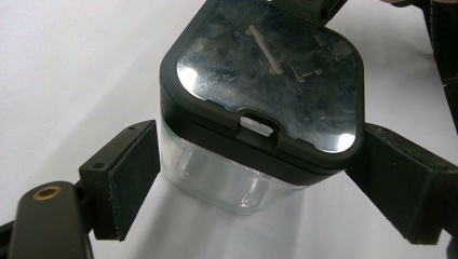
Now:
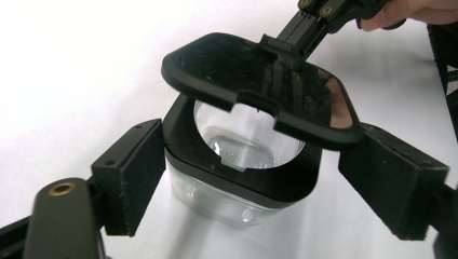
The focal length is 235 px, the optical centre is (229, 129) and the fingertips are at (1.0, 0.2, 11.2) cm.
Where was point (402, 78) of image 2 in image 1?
[402, 70]
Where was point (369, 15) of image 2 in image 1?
out of view
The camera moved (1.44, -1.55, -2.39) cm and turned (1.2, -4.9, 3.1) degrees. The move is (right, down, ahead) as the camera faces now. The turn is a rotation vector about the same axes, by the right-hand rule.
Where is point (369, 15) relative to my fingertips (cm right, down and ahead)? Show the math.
Match in image 1: out of view, so can't triangulate
Estimated depth ≈ 16.6 cm
Right of the camera ≈ 10.1 cm
Down from the camera ≈ -8.2 cm
From the fingertips = (right, down, depth) - fingertips = (10.1, -8.2, 16.6) - (1.0, 0.2, 11.2) = (9.1, -8.4, 5.4) cm
Between the fingers? no
